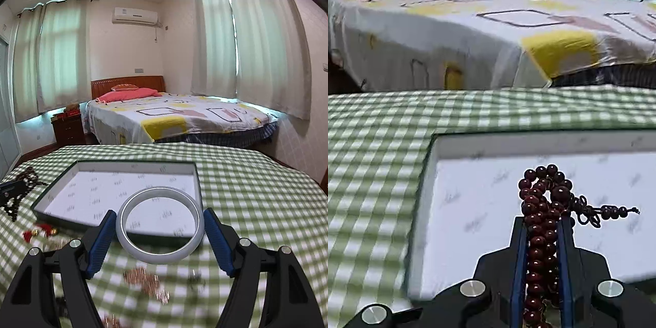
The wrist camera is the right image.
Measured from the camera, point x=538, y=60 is 586 millimetres away.
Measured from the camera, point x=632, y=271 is 237 millimetres away.
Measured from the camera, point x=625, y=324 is 60 millimetres away.
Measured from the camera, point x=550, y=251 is 107 millimetres away.
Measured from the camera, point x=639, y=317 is 61 millimetres away.
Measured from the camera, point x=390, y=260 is 260 millimetres away.
